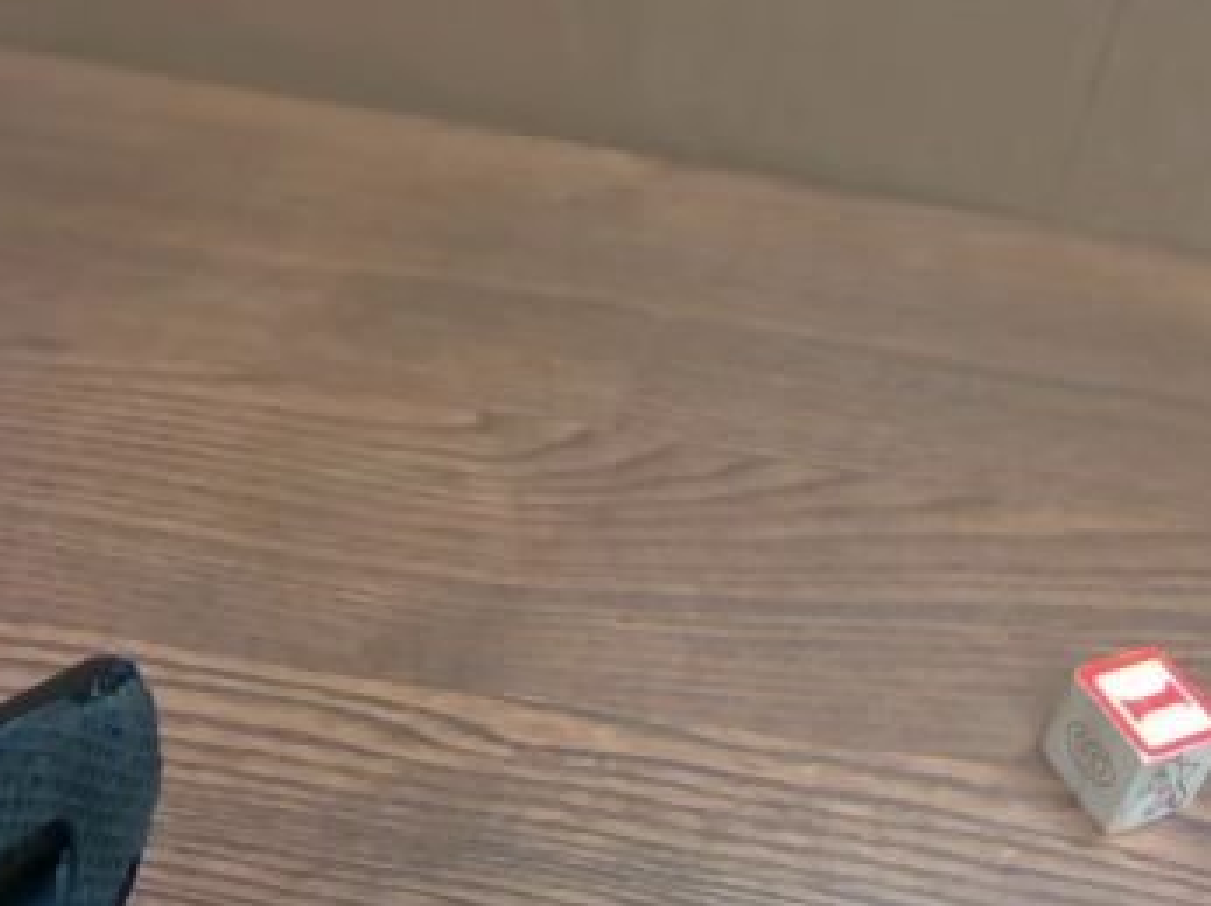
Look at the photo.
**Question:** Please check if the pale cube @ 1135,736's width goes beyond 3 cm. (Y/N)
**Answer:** Y

